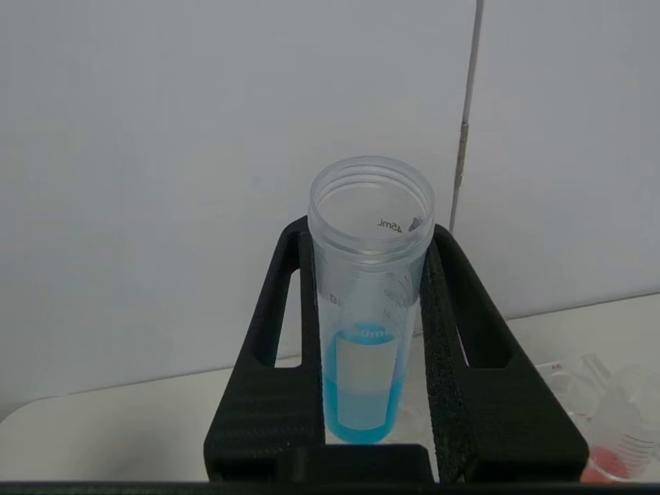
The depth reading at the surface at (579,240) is 36.3 centimeters.
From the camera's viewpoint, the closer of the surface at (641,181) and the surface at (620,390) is the surface at (620,390).
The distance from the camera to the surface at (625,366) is 37.4 centimeters.
